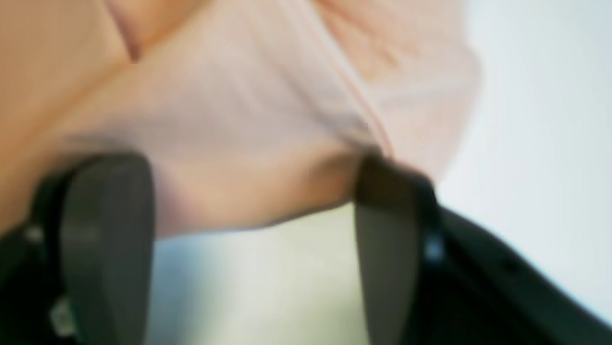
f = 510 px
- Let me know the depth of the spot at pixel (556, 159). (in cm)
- around 12.2 cm
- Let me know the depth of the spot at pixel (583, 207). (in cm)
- around 12.0 cm
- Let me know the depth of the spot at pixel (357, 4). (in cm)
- around 11.7 cm
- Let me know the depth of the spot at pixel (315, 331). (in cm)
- around 12.0 cm
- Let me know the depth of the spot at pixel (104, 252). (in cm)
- around 7.9 cm
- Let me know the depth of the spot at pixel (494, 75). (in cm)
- around 12.3 cm
